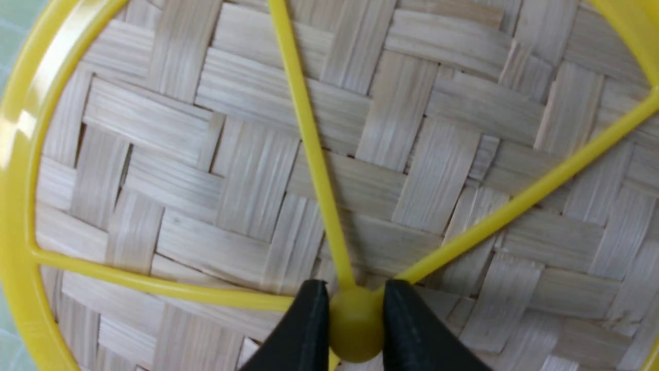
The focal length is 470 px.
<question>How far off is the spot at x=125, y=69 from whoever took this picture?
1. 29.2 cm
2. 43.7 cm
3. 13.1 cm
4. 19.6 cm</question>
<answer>3.</answer>
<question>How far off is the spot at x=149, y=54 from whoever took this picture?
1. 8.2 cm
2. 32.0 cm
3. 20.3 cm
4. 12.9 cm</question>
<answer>4.</answer>
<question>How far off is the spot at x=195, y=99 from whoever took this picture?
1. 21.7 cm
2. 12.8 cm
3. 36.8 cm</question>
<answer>2.</answer>
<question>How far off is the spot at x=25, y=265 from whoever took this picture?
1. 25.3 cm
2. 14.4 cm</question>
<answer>2.</answer>
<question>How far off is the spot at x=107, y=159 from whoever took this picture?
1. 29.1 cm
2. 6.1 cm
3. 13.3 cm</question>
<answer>3.</answer>
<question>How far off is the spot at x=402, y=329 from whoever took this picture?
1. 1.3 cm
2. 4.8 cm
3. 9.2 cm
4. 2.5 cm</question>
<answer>3.</answer>
